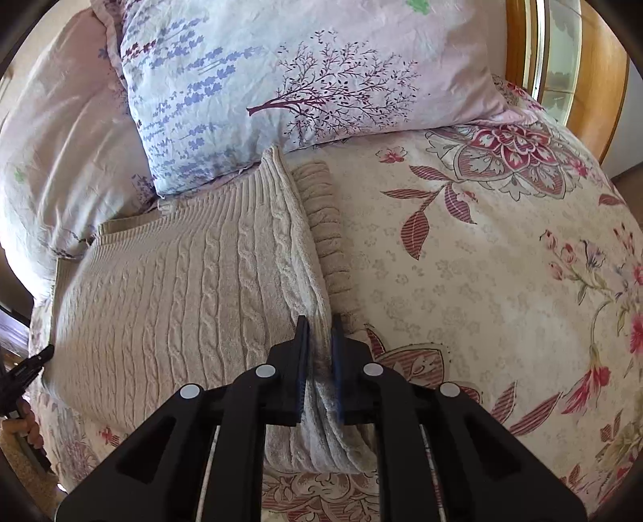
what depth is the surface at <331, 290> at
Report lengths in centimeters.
13.3cm
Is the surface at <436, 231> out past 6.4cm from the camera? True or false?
true
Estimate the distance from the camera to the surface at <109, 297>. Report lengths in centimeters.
16.5cm
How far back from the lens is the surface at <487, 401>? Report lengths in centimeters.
9.2cm
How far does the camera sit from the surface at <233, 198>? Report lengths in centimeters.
19.6cm
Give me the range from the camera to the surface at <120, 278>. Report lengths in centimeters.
17.5cm
